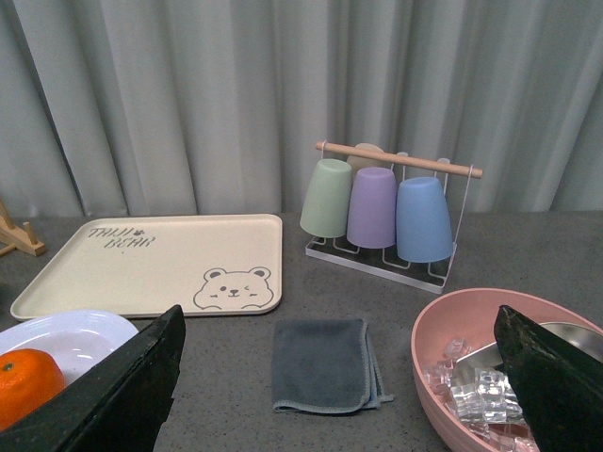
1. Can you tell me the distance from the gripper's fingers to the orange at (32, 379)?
39.6 cm
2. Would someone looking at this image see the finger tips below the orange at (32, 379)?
no
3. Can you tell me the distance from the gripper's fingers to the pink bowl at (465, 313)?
37.4 cm
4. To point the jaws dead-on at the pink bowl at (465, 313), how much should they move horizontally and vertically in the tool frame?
17.6 cm to the right, 22.3 cm down
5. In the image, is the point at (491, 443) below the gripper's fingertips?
yes
